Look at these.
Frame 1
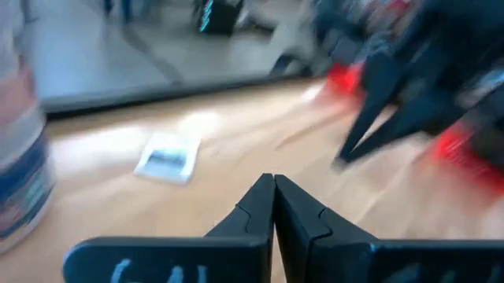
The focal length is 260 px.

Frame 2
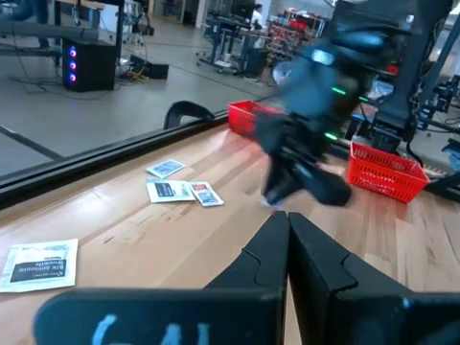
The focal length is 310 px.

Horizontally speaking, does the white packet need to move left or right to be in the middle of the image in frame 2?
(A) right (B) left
A
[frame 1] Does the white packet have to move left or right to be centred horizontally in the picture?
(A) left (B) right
B
